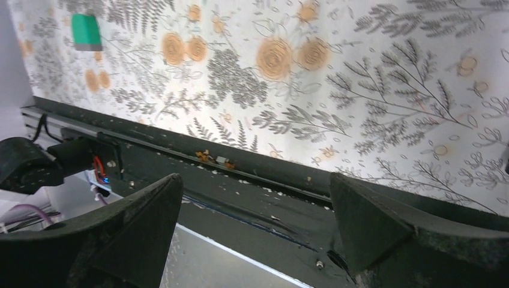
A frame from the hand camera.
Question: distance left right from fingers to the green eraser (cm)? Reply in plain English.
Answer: Roughly 25.8 centimetres to the left.

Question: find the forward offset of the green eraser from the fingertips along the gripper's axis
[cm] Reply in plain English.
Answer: 30.7 centimetres along the approach axis.

